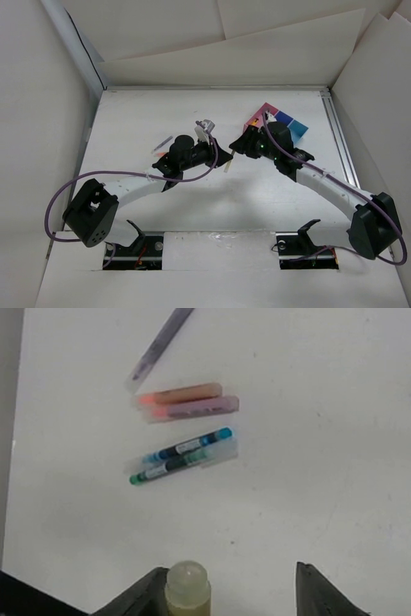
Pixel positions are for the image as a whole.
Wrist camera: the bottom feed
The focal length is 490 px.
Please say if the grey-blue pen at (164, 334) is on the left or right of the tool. left
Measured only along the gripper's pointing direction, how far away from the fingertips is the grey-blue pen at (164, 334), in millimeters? roughly 322 mm
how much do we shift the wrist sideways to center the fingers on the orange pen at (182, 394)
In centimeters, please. 5 cm left
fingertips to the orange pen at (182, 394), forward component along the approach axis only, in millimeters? roughly 263 mm
